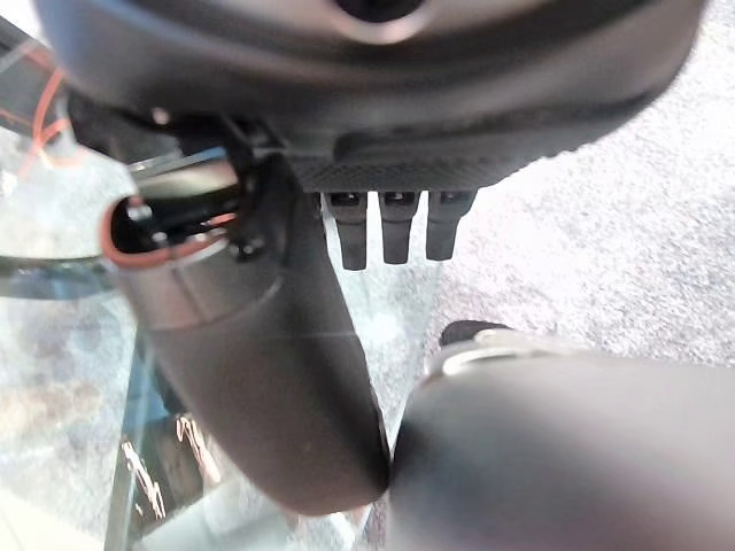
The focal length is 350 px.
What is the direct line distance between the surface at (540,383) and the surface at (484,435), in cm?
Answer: approx. 3.5 cm
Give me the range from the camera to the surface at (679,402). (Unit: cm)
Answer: approx. 6.7 cm
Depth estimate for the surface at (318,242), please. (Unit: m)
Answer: approx. 0.072 m
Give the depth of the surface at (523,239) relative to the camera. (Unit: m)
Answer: approx. 0.543 m
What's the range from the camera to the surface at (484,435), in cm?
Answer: approx. 13.0 cm
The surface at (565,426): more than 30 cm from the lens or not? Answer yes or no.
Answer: no
